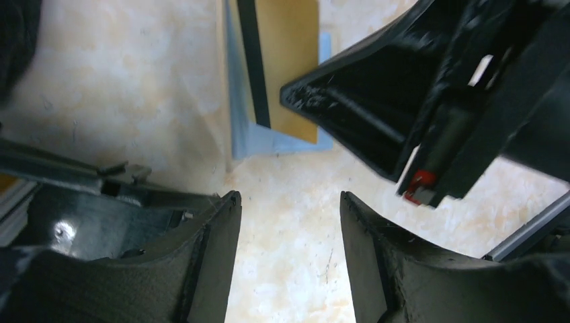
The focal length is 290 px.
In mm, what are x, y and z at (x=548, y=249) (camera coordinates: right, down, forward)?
(290, 99, 323)

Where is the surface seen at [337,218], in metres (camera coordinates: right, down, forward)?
(0.043, 0.050, 0.258)

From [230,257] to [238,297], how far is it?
13.6cm

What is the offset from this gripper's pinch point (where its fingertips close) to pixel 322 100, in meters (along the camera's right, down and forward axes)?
(0.017, -0.051, 0.002)

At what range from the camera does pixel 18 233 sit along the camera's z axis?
188 mm

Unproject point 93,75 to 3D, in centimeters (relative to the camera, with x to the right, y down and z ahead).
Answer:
(-13.3, -5.9, 19.5)

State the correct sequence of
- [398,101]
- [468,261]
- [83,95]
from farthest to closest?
[83,95] → [398,101] → [468,261]

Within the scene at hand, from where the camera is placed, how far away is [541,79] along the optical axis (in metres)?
0.076

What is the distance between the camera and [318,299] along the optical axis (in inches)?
10.20

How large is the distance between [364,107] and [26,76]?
0.693 ft

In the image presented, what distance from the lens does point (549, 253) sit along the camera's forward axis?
32.1 cm

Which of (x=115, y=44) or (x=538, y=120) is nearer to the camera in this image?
(x=538, y=120)

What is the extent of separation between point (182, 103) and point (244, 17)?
8.5 centimetres

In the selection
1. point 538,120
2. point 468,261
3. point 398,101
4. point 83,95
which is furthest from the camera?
point 83,95

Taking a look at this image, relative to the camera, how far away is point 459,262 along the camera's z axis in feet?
0.213

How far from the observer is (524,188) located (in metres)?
0.325

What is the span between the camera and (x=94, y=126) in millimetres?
197

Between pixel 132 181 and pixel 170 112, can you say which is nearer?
pixel 132 181

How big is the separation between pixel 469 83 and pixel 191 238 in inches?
4.11

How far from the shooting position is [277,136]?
0.236 m

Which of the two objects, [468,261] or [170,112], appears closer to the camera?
[468,261]

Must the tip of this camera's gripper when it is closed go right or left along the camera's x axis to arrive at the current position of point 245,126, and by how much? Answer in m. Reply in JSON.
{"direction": "left", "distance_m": 0.035}

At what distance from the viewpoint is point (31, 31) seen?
180 millimetres

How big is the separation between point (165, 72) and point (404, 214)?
242 millimetres

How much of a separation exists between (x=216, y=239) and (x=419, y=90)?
0.319 ft

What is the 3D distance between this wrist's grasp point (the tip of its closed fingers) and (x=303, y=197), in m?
0.099

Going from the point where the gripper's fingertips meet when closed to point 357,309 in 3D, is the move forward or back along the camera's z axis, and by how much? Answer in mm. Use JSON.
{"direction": "back", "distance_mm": 38}
